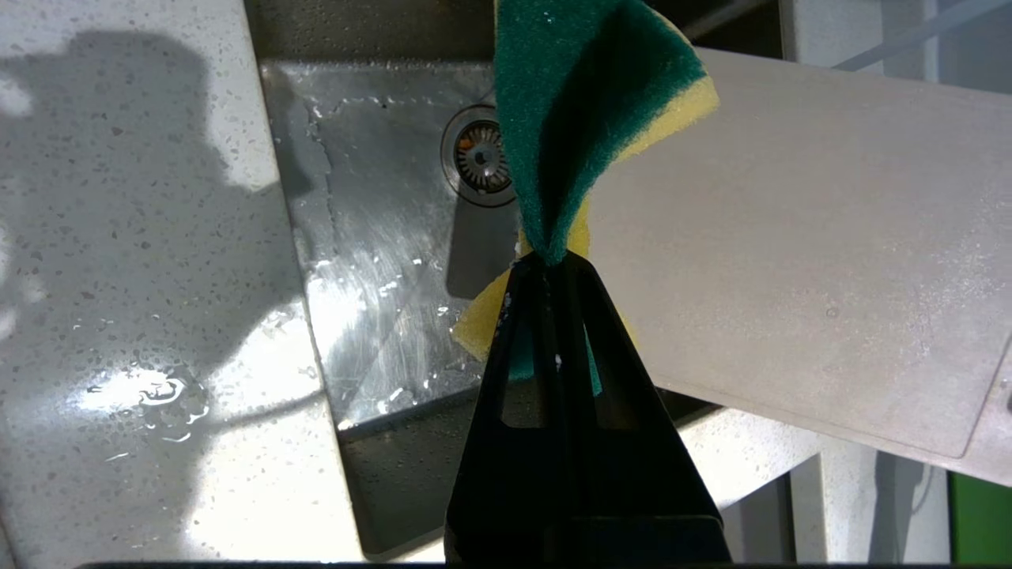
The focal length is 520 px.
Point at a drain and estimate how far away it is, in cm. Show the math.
Pixel: (476, 167)
Edge pixels: (461, 110), (485, 206)
Size in pixels = √((485 − 461)² + (206 − 110)²) = 99 px
Actual size ≈ 11.4 cm
Depth = focal length × actual size ÷ size in pixels = 520 × 11.4 ÷ 99 = 59.9 cm
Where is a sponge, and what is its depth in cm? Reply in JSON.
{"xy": [564, 65], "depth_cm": 12.2}
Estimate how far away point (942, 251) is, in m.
0.298
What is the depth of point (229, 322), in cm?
29.0
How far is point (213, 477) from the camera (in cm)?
28.7
